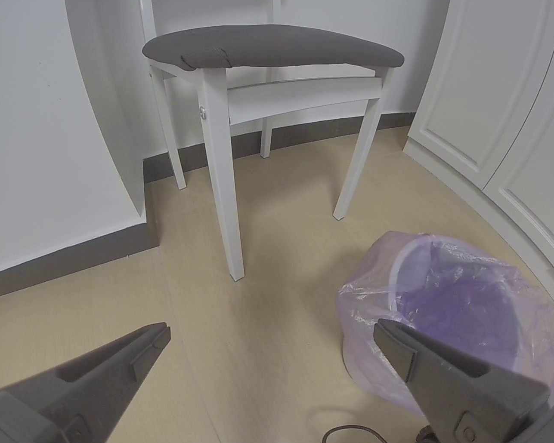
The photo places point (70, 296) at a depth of 39.7 centimetres.
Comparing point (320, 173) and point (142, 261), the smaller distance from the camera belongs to point (142, 261).
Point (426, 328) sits 32.9 centimetres from the camera.
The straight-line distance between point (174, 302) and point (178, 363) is 12.9 centimetres.
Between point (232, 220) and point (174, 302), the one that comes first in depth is point (232, 220).
